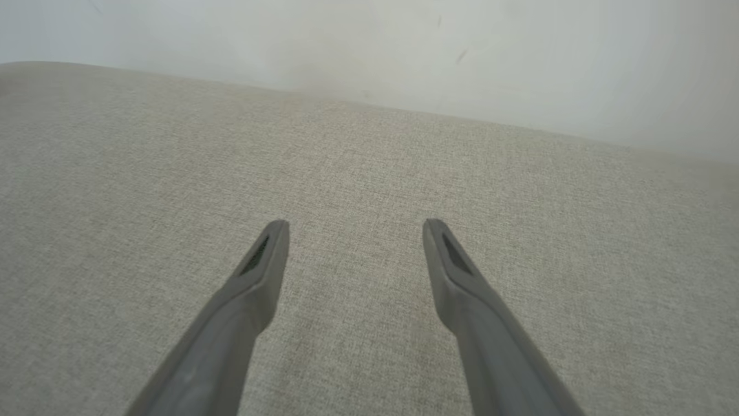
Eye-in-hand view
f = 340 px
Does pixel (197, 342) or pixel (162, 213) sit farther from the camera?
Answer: pixel (162, 213)
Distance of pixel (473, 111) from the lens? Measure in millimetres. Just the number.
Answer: 431
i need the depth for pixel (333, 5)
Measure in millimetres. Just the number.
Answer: 389
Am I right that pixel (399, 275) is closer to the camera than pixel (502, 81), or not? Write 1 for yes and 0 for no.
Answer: 1
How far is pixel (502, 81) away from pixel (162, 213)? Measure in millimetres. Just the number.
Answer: 376
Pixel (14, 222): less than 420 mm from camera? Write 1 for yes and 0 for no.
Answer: 1
